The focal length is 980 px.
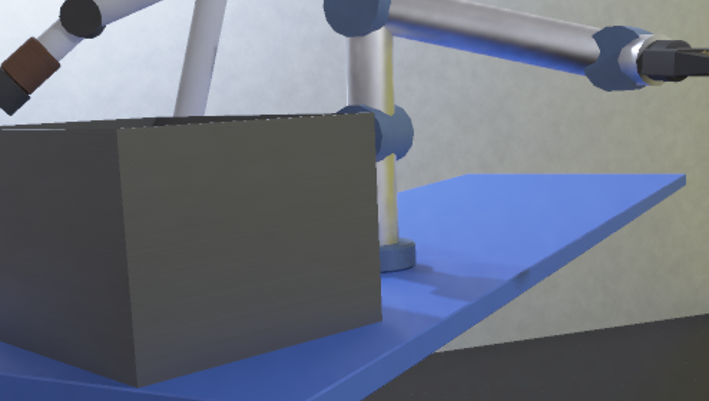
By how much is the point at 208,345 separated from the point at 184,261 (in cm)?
8.3

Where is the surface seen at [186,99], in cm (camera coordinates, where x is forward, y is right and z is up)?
(140.4, -23.8, 14.3)

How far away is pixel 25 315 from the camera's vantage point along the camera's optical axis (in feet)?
3.183

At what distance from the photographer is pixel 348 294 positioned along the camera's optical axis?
100.0 centimetres

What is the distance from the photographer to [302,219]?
37.47 inches

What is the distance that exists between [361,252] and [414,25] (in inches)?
15.91

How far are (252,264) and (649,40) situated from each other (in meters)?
0.622

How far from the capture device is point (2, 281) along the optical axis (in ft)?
3.277

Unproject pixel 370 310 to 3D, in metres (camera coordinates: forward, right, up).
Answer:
(1.023, 0.017, -0.115)

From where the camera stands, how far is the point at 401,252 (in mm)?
1314

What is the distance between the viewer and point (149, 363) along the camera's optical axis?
837mm

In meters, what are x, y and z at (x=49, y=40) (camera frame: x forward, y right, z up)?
(1.400, -0.431, 0.225)

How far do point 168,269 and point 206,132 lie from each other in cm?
12.6

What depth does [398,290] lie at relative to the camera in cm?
119.6

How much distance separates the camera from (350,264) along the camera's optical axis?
999 millimetres

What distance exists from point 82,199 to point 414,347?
0.348 metres

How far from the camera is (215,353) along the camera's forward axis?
2.905 feet
